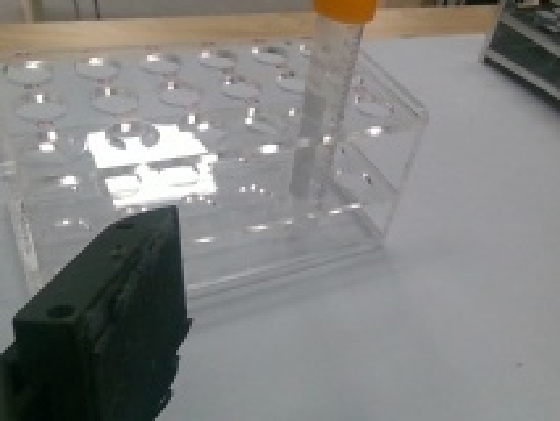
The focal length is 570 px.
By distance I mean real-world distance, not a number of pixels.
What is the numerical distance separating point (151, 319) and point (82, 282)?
1.2cm

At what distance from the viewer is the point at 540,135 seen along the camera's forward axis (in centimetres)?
37.8

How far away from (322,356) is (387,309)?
0.040m

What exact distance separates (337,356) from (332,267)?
48 millimetres

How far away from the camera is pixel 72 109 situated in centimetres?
20.1

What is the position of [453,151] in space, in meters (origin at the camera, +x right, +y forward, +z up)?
(0.108, 0.347, 0.036)

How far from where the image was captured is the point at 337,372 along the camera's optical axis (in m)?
0.215

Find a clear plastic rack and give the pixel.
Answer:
(203,169)

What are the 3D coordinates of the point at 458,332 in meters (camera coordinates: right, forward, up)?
(0.077, 0.237, -0.052)

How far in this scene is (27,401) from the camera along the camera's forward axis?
0.209ft

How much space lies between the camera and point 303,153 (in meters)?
0.218

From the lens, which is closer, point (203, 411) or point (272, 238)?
point (203, 411)

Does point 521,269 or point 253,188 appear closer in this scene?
point 253,188

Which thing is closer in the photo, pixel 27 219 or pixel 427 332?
pixel 27 219

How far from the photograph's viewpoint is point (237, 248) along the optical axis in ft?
0.789

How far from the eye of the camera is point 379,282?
0.254 meters

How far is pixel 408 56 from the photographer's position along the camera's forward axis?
442 millimetres

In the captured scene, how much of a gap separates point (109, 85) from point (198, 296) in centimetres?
8.8
